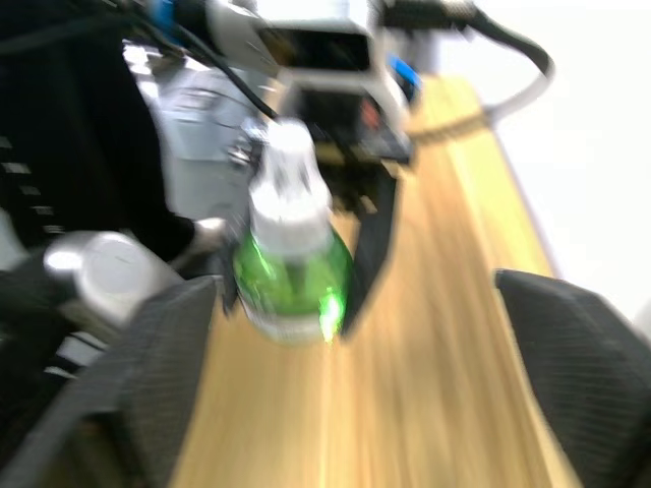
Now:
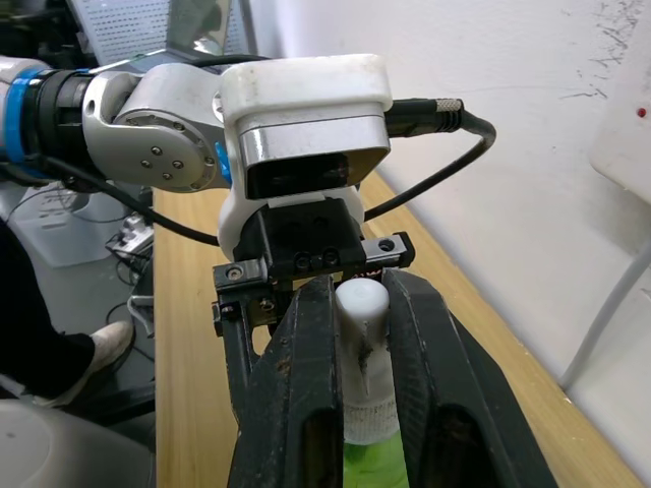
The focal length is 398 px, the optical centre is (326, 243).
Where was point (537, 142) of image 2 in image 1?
out of view
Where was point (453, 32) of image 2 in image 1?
out of view
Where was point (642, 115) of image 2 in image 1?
out of view
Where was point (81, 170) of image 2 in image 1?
[206, 50]
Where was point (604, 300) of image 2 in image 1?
out of view
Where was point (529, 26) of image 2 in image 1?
out of view
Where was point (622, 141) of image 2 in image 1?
out of view
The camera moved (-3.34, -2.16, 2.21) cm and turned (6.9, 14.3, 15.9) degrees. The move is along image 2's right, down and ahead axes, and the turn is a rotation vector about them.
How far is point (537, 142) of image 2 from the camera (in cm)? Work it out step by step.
Match in image 1: out of view, so can't triangulate
Depth by eye: about 26.4 cm
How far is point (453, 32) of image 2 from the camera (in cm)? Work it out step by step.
Match in image 1: out of view, so can't triangulate
Depth by eye: about 32.2 cm
